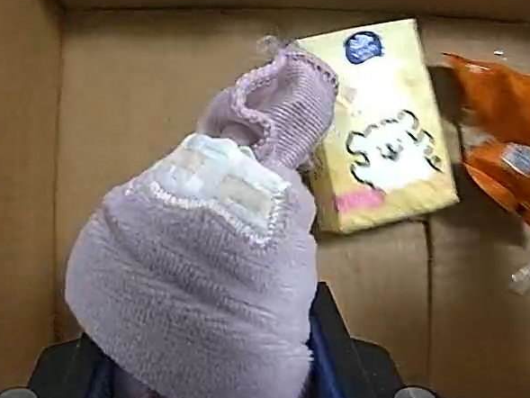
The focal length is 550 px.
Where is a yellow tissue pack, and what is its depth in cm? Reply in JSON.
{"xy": [383, 167], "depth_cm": 24.3}
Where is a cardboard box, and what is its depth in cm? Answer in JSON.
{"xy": [118, 9], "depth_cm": 29.3}
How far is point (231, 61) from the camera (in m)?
0.29
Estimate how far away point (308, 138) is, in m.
0.11
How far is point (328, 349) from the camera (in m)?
0.09
